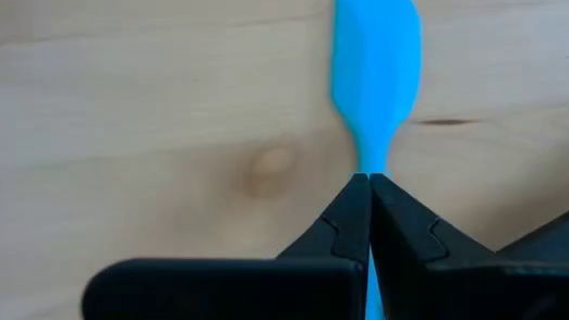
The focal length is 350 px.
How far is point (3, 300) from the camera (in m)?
0.133
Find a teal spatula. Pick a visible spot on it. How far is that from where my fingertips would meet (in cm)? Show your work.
Where the fingertips would meet: at (366, 189), depth ≈ 11.0 cm
Teal spatula: at (375, 82), depth ≈ 15.6 cm
Forward = object depth - fingertip depth = 15.6 - 11.0 = 4.6 cm
Right of the fingertips ≈ 0.8 cm
Down from the fingertips ≈ -3.9 cm
Distance = √(forward² + right² + down²) = √(4.6² + 0.8² + (-3.9)²) = 6.1 cm
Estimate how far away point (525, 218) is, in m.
0.172
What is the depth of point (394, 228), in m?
0.074
